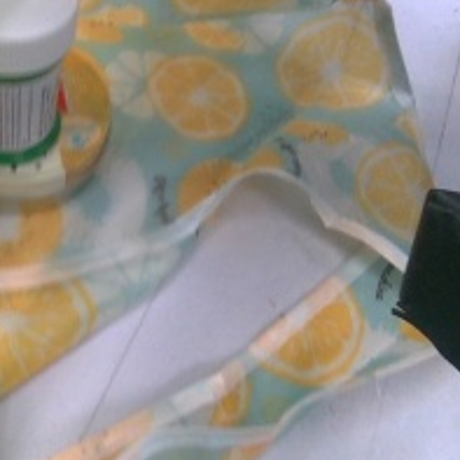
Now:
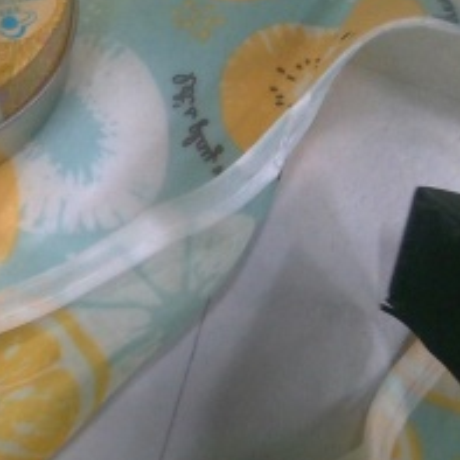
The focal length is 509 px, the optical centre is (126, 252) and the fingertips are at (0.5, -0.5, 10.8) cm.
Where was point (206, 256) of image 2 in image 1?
[155, 265]
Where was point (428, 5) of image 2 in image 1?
[286, 164]
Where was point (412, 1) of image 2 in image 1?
[279, 159]
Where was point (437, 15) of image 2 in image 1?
[288, 170]
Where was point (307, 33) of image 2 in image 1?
[232, 165]
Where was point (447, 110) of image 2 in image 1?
[303, 220]
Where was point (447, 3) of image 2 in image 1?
[297, 165]
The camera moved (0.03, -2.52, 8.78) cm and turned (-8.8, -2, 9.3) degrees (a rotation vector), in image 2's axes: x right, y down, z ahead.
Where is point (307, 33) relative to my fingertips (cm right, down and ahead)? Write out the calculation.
In image 1: (232, 165)
Lens distortion: small
Corrected for the turn = (232, 165) rotated by (8.8, 2, -9.3) degrees = (233, 62)
Disparity in x = 233 - 307 = -74 px
Pixels from centre = 233 - 126 = 107 px
Depth = (focal length * move right - pixels from centre * move ahead) / disparity = (509 * 0.03 - 107 * 8.78) / (-74) = (15.27 - 939.46) / (-74) = -924.19 / (-74) = 12.5 cm
Right of the camera = (x - centre x) * depth / focal length = (307 - 126) * 12.5 / 509 = 4.4 cm
Down from the camera = (y - centre y) * depth / focal length = (33 - 252) * 12.5 / 509 = -5.4 cm
From the fingertips = (right, down, depth) - fingertips = (4.4, -5.4, 12.5) - (0.5, -0.5, 10.8) = (3.9, -4.9, 1.7) cm
Between the fingers? no
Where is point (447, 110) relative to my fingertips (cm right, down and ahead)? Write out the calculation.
In image 1: (303, 220)
Lens distortion: small
Corrected for the turn = (303, 220) rotated by (8.8, 2, -9.3) degrees = (314, 108)
Disparity in x = 314 - 447 = -133 px
Pixels from centre = 314 - 126 = 188 px
Depth = (focal length * move right - pixels from centre * move ahead) / disparity = (509 * 0.03 - 188 * 8.78) / (-133) = (15.27 - 1650.64) / (-133) = -1635.37 / (-133) = 12.3 cm
Right of the camera = (x - centre x) * depth / focal length = (447 - 126) * 12.3 / 509 = 7.8 cm
Down from the camera = (y - centre y) * depth / focal length = (110 - 252) * 12.3 / 509 = -3.4 cm
From the fingertips = (right, down, depth) - fingertips = (7.8, -3.4, 12.3) - (0.5, -0.5, 10.8) = (7.3, -2.9, 1.5) cm
Between the fingers? no
